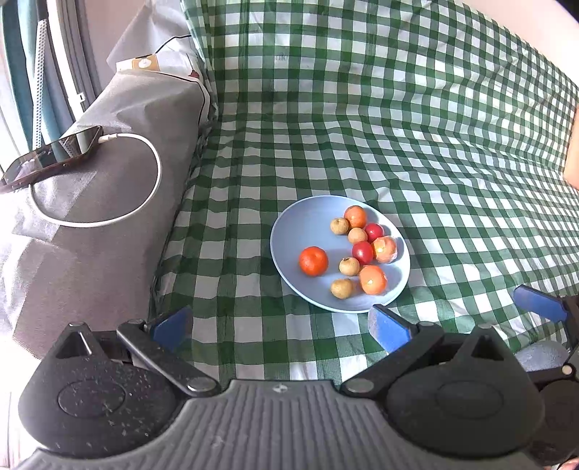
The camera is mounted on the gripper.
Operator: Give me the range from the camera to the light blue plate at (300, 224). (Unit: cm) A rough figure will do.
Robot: Looking through the camera, the light blue plate at (300, 224) is about 38 centimeters away.
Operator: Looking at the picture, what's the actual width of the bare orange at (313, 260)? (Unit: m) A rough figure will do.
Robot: The bare orange at (313, 260) has a width of 0.04 meters.
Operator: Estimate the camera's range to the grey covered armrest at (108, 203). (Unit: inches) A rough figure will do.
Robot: The distance from the camera to the grey covered armrest at (108, 203) is 9 inches.
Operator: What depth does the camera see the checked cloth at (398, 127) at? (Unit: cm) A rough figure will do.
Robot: Relative to the camera, the checked cloth at (398, 127) sits at a depth of 59 centimeters.
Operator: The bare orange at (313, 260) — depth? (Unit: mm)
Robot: The bare orange at (313, 260) is at a depth of 320 millimeters.
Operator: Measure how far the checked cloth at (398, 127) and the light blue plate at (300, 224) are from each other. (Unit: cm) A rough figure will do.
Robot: The 3D distance between the checked cloth at (398, 127) and the light blue plate at (300, 224) comes to 43 centimeters.
